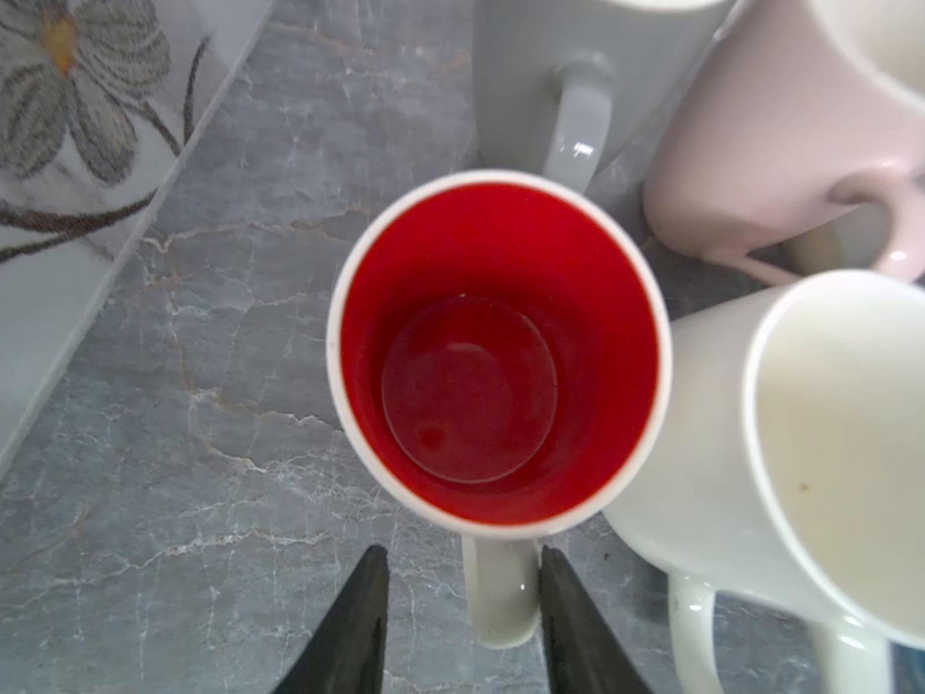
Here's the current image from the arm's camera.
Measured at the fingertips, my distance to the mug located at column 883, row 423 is 5.2 inches.
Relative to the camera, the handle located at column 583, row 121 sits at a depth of 4.0 inches.
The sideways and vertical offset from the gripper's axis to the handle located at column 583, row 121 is 1.2 inches to the right and 3.6 inches up.
